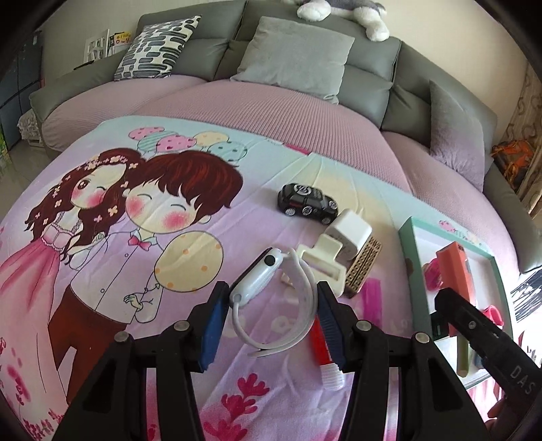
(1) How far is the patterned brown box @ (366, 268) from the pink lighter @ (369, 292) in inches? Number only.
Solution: 1.0
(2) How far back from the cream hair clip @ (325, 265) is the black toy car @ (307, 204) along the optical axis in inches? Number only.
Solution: 1.6
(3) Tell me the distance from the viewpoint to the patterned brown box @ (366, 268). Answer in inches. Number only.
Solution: 7.6
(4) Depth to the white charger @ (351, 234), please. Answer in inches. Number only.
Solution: 7.9
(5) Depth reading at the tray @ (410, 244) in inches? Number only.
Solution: 8.5
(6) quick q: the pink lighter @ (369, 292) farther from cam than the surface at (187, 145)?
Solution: no
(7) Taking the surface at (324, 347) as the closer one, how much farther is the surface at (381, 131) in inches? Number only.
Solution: 24.3
